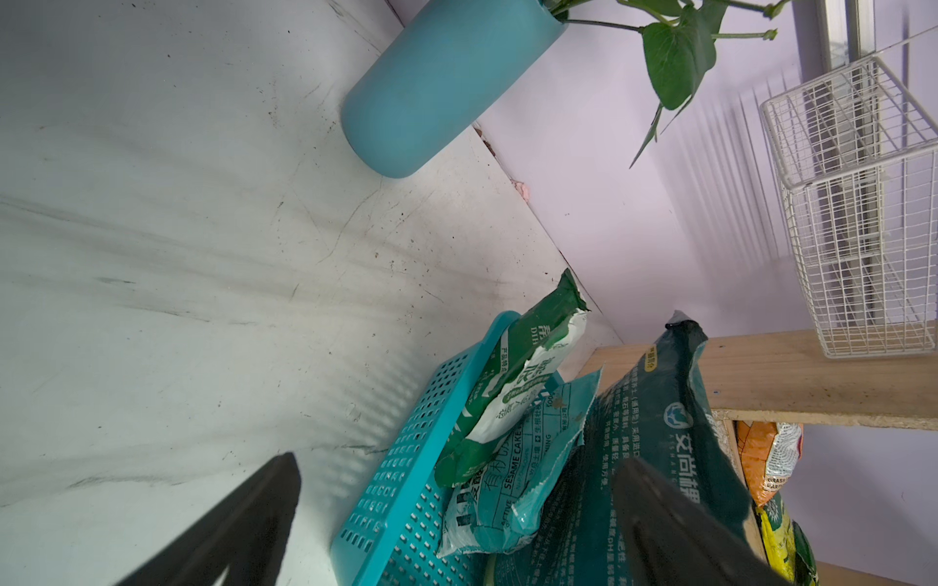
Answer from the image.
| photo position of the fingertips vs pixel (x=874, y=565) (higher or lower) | higher |
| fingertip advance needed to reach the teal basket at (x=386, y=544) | 44 millimetres |
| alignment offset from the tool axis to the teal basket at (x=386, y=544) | left: 43 millimetres, then down: 118 millimetres |
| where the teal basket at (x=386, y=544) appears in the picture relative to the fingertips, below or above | below |
